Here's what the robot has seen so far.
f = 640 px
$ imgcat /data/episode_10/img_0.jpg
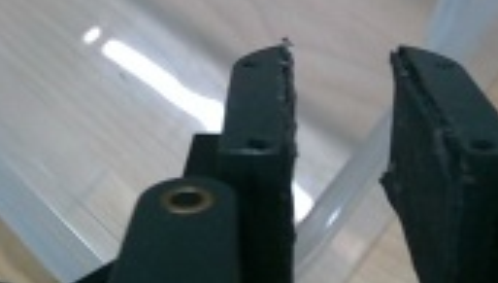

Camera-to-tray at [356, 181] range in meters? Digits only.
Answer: 0.106
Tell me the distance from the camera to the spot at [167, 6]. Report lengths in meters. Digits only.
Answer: 0.267
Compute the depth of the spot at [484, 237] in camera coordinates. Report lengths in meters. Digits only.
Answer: 0.076
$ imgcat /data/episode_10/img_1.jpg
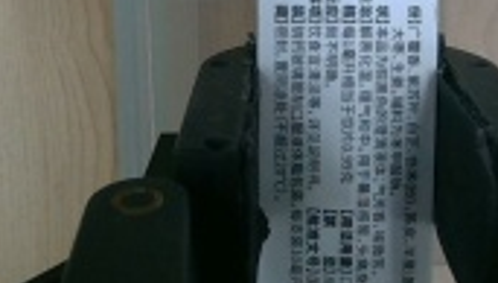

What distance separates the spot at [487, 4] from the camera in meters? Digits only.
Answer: 0.201
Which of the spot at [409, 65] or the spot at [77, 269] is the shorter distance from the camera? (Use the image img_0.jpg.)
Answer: spot at [409, 65]
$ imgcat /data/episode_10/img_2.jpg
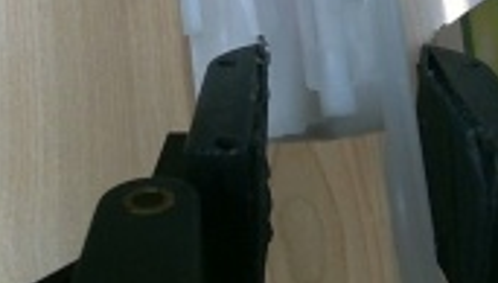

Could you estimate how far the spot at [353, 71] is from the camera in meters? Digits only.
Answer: 0.070
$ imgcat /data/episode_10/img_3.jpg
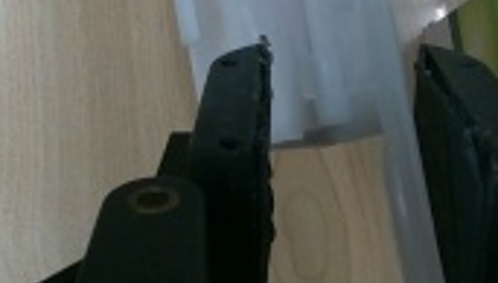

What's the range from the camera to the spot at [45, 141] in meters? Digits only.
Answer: 0.188
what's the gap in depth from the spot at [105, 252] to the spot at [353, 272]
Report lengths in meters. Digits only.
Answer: 0.118
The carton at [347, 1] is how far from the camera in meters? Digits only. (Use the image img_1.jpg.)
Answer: 0.091
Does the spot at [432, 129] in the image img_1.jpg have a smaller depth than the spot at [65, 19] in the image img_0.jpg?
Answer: Yes
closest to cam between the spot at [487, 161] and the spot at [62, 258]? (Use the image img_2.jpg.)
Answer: spot at [487, 161]
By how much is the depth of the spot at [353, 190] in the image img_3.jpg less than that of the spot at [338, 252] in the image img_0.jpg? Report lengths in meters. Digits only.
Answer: 0.031
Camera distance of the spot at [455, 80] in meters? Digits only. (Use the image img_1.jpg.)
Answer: 0.090
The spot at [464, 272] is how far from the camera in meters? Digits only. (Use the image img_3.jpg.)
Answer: 0.078
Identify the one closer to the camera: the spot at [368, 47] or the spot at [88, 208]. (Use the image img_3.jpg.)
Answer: spot at [368, 47]
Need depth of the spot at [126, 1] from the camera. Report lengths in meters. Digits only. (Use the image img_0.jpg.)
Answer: 0.272
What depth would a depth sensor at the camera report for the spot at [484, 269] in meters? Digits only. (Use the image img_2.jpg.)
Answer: 0.073
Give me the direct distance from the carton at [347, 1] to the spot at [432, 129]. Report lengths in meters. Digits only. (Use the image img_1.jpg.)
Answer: 0.023
